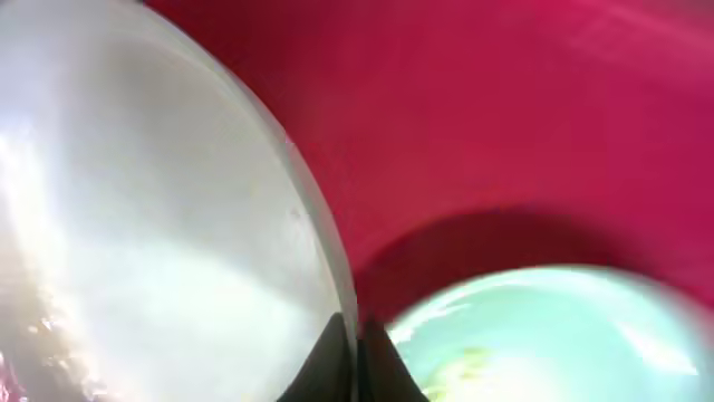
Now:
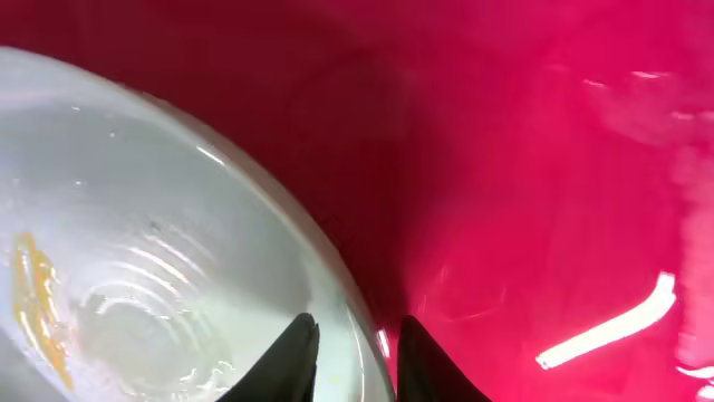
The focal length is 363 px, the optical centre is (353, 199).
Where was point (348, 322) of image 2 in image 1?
out of view
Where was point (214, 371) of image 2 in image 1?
out of view
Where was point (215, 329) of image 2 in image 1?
out of view
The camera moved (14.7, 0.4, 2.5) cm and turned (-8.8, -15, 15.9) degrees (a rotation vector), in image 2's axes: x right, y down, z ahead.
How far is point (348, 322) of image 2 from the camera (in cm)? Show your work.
Match in image 1: out of view, so can't triangulate
Depth by eye ≈ 11.4 cm
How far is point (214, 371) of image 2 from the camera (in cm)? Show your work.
Match in image 1: out of view, so can't triangulate
Depth by eye ≈ 13.4 cm
